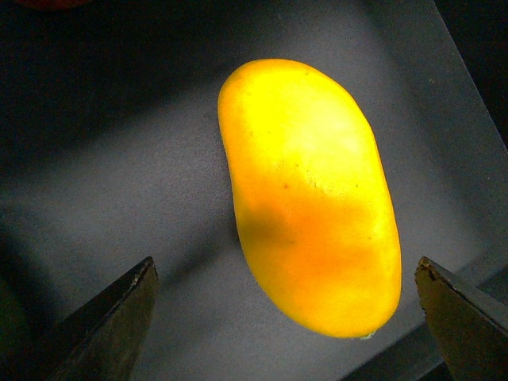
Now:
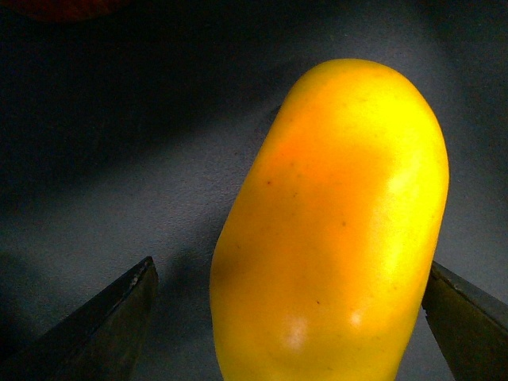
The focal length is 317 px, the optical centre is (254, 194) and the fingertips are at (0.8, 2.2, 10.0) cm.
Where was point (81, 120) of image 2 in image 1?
[74, 95]
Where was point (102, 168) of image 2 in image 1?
[94, 132]
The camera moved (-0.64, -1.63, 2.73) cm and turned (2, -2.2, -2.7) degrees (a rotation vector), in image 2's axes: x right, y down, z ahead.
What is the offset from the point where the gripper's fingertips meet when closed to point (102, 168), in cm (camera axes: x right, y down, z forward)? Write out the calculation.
Same point in image 1: (94, 132)
Lens distortion: small
With the camera's turn undone = (94, 132) rotated by (-2, 2.2, 2.7) degrees = (113, 137)
Parallax in y = 137 - 168 = -31 px
Pixels from centre = 137 - 194 = -57 px
Depth = (focal length * move down - pixels from centre * move ahead) / parallax = (317 * (-1.63) - (-57) * 2.73) / (-31) = (-516.71 - (-155.61)) / (-31) = -361.1 / (-31) = 11.6 cm
Right of the camera = (x - centre x) * depth / focal length = (102 - 254) * 11.6 / 317 = -5.6 cm
Down from the camera = (y - centre y) * depth / focal length = (168 - 194) * 11.6 / 317 = -1.0 cm
From the fingertips = (right, down, depth) - fingertips = (-5.6, -1.0, 11.6) - (0.8, 2.2, 10.0) = (-6.4, -3.2, 1.6) cm
Between the fingers? no
